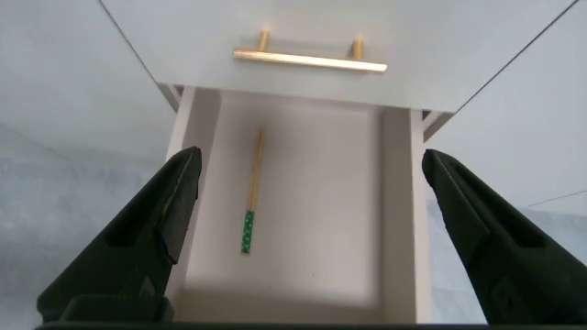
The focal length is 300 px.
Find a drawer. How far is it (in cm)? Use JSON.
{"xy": [445, 42], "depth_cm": 23.0}
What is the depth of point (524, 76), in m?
0.256
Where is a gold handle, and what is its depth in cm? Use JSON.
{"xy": [260, 54], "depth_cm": 25.7}
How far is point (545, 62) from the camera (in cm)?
23.9
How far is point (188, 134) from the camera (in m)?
0.419
